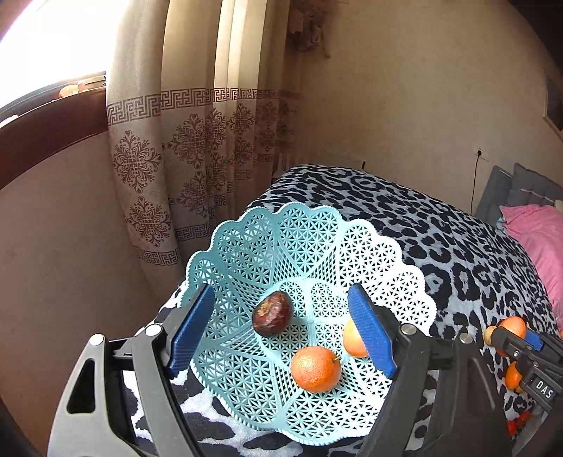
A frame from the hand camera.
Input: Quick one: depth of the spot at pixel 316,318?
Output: 18.9cm
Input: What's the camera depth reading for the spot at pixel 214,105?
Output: 58.2cm
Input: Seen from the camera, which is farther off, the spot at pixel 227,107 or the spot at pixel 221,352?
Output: the spot at pixel 227,107
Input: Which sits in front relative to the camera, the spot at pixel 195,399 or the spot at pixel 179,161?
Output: the spot at pixel 195,399
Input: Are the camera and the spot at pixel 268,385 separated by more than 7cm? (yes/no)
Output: yes
